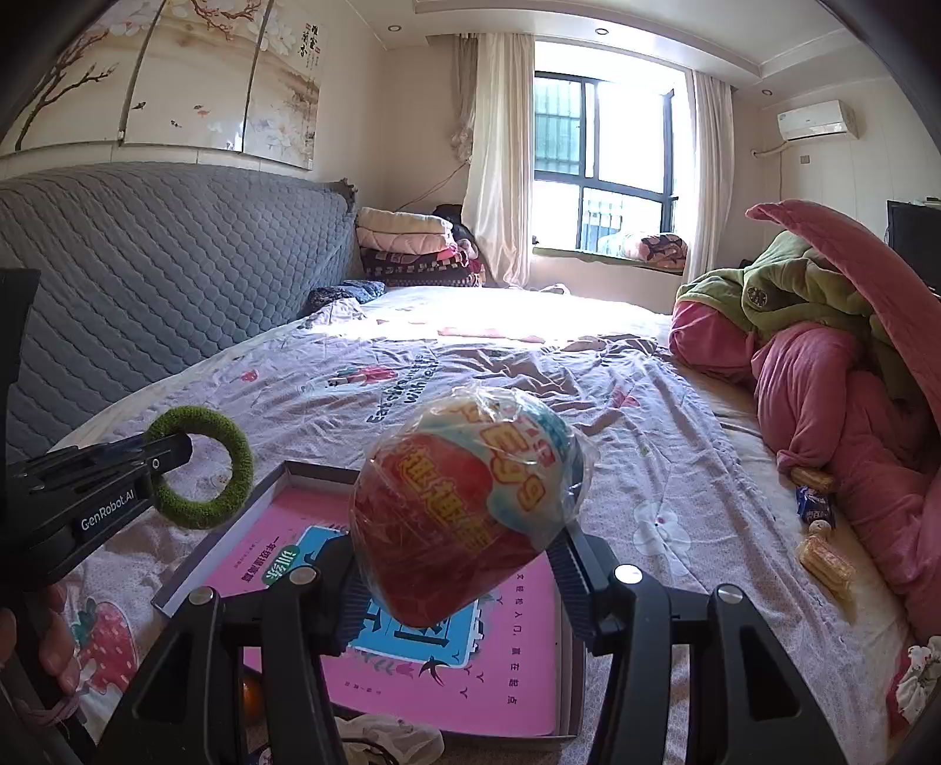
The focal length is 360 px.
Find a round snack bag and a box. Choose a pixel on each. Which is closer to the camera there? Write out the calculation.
Round snack bag: pixel (459, 498), depth ~ 7.7 cm
Box: pixel (498, 673), depth ~ 18.6 cm
Compare the depths: 7.7 < 18.6
Closer to the camera: round snack bag
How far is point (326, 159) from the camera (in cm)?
156.7
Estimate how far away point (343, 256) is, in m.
1.544
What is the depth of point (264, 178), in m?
0.995
